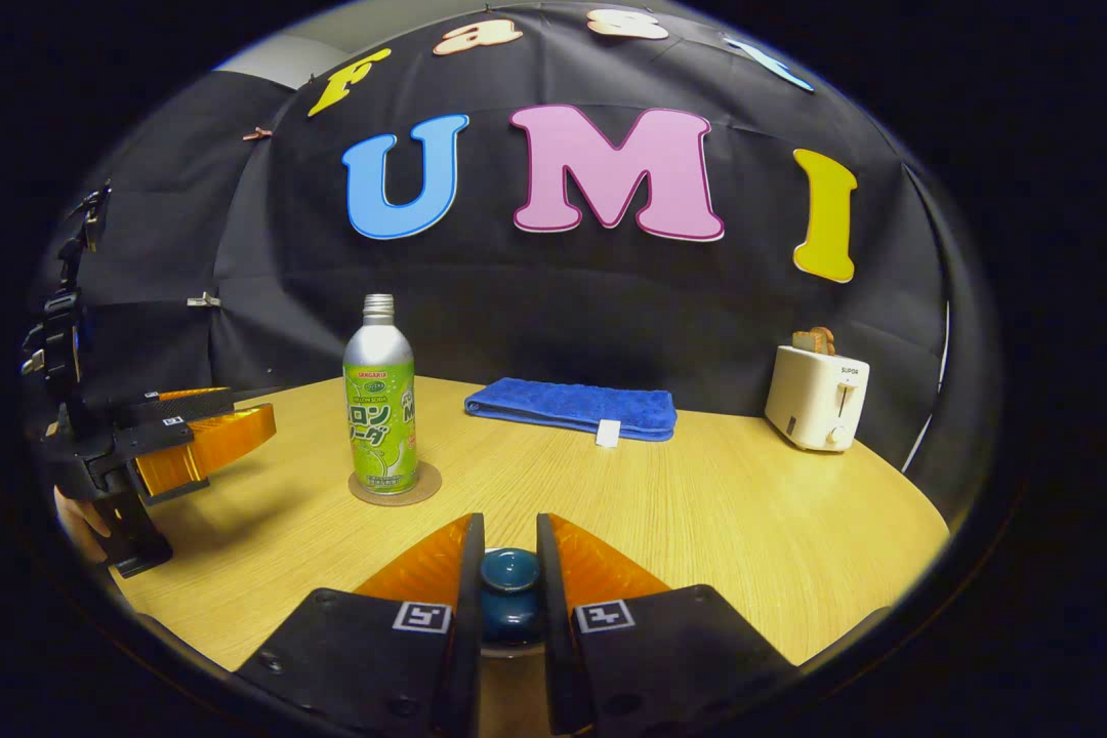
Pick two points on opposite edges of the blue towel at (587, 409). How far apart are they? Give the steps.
Physical span ≈ 30.8 cm
Endpoints: (465, 400), (676, 417)
Span in the image = √((676 - 465)² + (417 - 400)²) = 212 px
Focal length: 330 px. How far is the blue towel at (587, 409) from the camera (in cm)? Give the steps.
Distance = focal length × physical span / span in the image = 330 × 30.8 / 212 = 47.9 cm
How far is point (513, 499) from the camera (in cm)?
25.3
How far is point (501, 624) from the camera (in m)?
0.077
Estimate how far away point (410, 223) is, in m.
0.543
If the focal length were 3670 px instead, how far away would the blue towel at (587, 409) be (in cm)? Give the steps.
Distance = focal length × physical span / span in the image = 3670 × 30.8 / 212 = 533.2 cm
